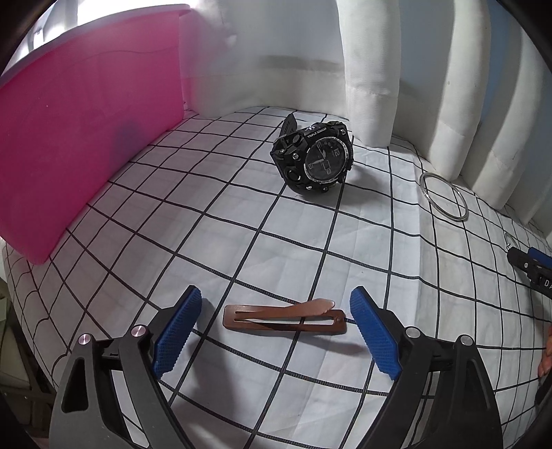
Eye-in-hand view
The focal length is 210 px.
what's the gap in depth from the brown metal hair clip at (285, 318) to the spot at pixel (321, 95)
Report lengths in inches. Round it. Return JSON. -> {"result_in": 6}
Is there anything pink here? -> Yes, a large pink object.
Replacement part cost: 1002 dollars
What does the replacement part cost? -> 1002 dollars
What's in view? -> A brown hair clip, a black wristwatch, a thin dark ring-shaped item, a big pink object and gripper fingers with blue tips are in view, along with part of another gripper at the right.
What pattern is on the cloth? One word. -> Grid
